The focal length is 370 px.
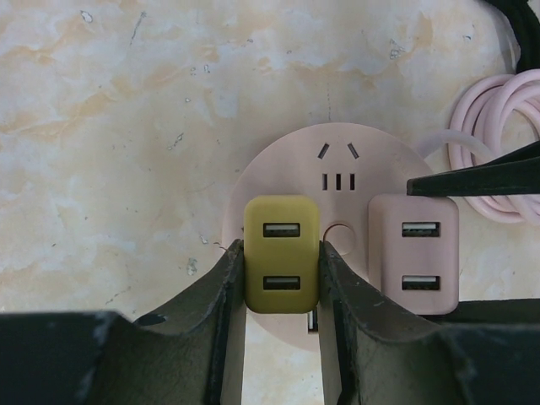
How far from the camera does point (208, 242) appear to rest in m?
0.19

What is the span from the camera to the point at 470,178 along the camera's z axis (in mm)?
109

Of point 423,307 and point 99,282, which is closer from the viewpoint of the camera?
point 423,307

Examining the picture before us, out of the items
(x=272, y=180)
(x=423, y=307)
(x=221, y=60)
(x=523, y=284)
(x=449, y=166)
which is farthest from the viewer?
(x=523, y=284)

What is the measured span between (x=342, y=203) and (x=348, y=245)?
0.02 m

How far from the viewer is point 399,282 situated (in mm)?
123

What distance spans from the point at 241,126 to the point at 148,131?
4.7 cm

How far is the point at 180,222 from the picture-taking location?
18.7 centimetres

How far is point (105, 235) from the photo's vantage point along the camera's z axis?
17.8cm

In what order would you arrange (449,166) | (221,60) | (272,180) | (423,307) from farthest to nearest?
1. (449,166)
2. (221,60)
3. (272,180)
4. (423,307)

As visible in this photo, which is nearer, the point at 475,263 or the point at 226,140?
the point at 226,140

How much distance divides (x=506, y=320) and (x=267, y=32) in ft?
0.56

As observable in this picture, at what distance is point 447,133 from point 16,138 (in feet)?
0.76

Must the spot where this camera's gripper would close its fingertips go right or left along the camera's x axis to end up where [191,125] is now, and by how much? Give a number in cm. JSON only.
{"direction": "left", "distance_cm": 4.5}

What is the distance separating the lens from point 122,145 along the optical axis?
17.8 cm

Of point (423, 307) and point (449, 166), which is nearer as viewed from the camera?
point (423, 307)

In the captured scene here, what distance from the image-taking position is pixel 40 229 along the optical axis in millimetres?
170

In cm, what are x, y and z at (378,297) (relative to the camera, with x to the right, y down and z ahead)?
(2.7, 2.3, 8.8)

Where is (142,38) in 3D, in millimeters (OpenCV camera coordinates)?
(-62, -80, 178)

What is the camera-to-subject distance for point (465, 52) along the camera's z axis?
0.760ft

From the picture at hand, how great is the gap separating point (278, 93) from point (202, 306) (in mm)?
144

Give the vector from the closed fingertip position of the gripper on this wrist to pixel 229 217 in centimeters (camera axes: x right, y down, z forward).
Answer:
(-2.4, -1.3, 1.8)

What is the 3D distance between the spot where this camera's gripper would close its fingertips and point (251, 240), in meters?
0.03

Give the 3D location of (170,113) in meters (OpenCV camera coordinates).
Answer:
(-0.049, -0.044, 0.183)

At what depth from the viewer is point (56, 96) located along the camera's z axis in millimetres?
169

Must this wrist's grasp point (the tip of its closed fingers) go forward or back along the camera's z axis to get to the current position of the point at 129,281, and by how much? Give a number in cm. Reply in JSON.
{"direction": "forward", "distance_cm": 3.3}

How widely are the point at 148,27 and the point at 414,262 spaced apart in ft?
0.53
